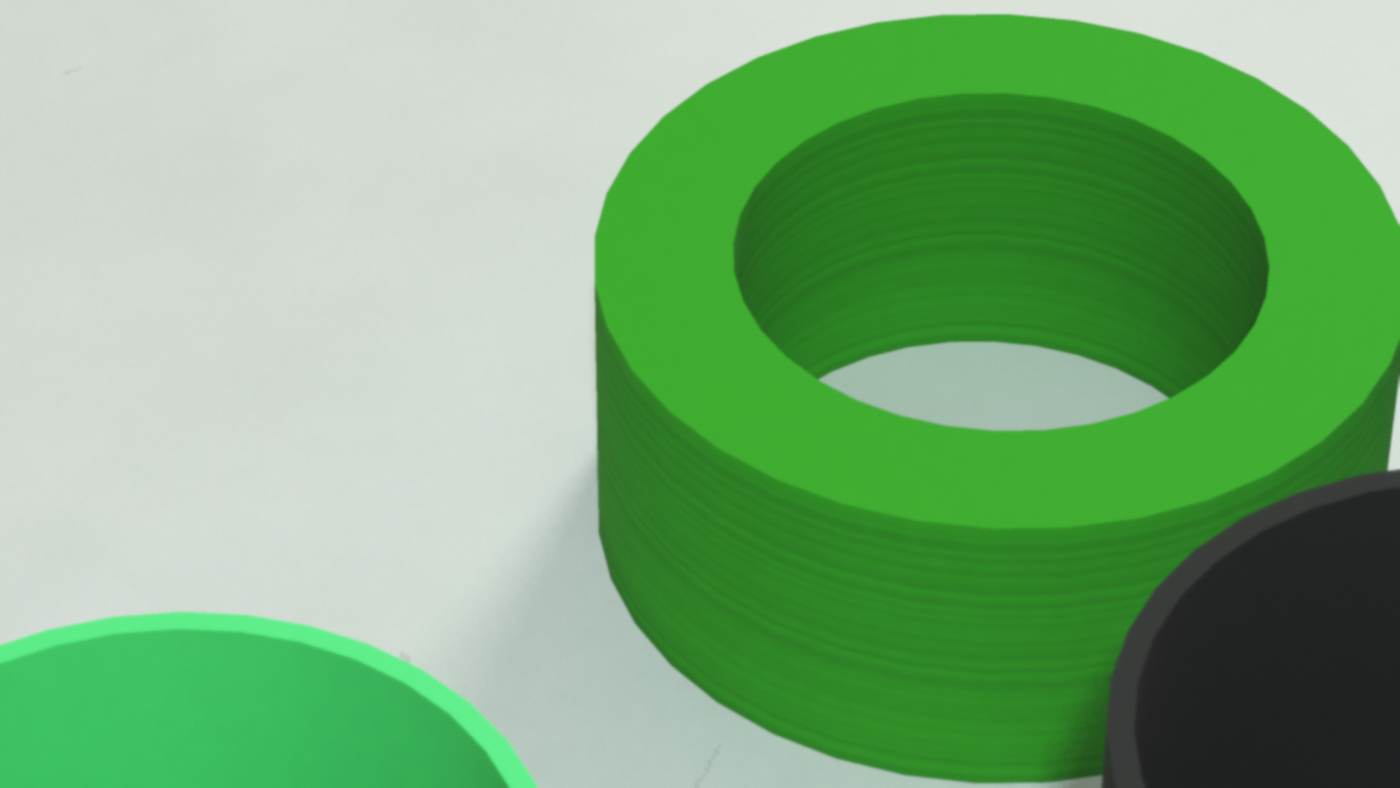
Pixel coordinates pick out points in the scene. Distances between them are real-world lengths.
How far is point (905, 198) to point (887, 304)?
2.0 centimeters
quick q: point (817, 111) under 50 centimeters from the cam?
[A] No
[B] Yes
A
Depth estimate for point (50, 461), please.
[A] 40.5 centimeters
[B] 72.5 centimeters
B
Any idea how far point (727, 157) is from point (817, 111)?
1.7 centimeters
